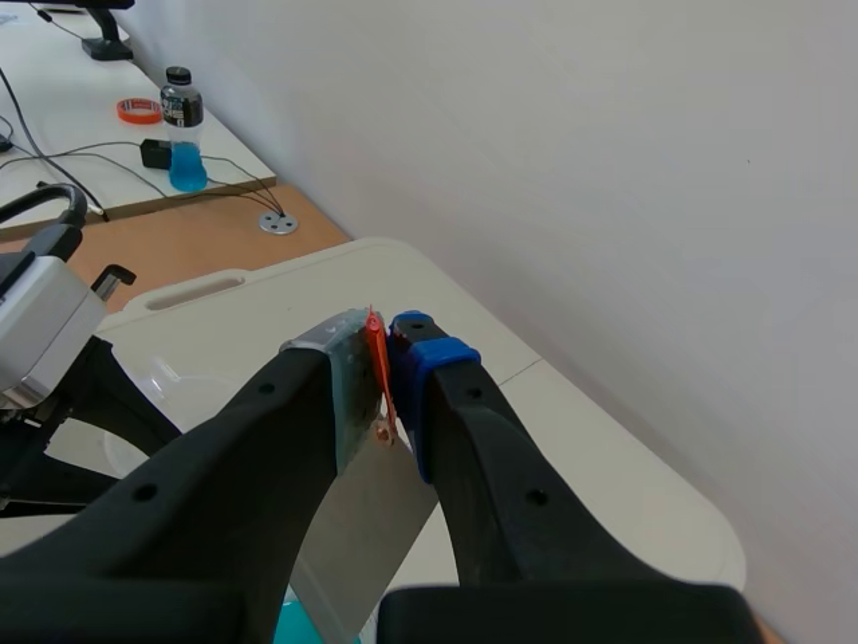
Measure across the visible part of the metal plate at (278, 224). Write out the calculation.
Actual span ≈ 7.4 cm
Edge pixels: (259, 220), (297, 226)
Apparent span = √((297 - 259)² + (226 - 220)²) = 38 px
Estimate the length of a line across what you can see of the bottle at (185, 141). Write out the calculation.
Actual span ≈ 22.4 cm
Edge pixels: (178, 68), (191, 190)
Apparent span = √((191 - 178)² + (190 - 68)²) = 123 px
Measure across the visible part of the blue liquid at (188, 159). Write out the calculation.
Actual span ≈ 9.2 cm
Edge pixels: (188, 142), (188, 191)
Apparent span = 191 - 142 = 49 px
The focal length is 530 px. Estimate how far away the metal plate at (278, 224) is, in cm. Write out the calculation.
Distance = focal length × actual span / apparent span = 530 × 7.4 / 38 = 103.2 cm
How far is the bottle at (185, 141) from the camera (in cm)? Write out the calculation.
Distance = focal length × actual span / apparent span = 530 × 22.4 / 123 = 96.5 cm
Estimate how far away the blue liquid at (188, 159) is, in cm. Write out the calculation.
Distance = focal length × actual span / apparent span = 530 × 9.2 / 49 = 99.5 cm
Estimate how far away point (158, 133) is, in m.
1.143
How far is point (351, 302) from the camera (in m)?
0.592
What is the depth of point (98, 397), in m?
0.235
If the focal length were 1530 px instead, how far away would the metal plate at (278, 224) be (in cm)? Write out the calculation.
Distance = focal length × actual span / apparent span = 1530 × 7.4 / 38 = 297.9 cm
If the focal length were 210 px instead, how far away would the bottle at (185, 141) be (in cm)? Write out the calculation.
Distance = focal length × actual span / apparent span = 210 × 22.4 / 123 = 38.2 cm
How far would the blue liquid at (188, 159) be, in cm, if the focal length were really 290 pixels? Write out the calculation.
Distance = focal length × actual span / apparent span = 290 × 9.2 / 49 = 54.4 cm
